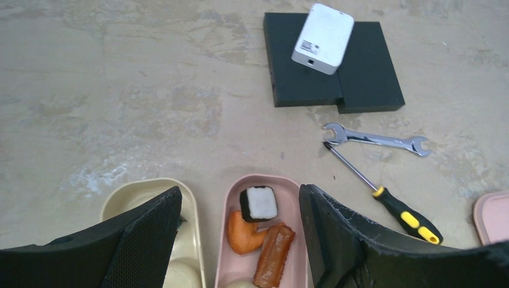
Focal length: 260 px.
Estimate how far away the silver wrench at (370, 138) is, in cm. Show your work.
Physical size ≈ 13.9 cm
Opposite edges: (333, 133), (420, 145)
Size in pixels = √((420 − 333)² + (145 − 133)²) = 88 px
Depth = focal length × physical size / size in pixels = 260 × 13.9 / 88 = 41.1 cm
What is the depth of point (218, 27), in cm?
42.3
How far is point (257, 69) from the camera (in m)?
0.407
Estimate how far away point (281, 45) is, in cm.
39.5
